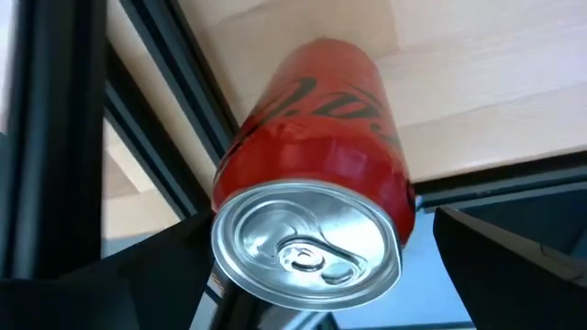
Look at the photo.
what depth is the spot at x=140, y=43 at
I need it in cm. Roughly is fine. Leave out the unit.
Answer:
19
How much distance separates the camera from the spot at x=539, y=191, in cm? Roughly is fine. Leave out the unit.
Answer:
20
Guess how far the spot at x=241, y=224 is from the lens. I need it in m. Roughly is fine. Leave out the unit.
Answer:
0.09
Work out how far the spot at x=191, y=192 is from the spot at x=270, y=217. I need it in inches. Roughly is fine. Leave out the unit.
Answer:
7
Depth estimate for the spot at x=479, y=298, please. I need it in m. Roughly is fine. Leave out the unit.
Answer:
0.08
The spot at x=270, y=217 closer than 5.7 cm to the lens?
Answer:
no
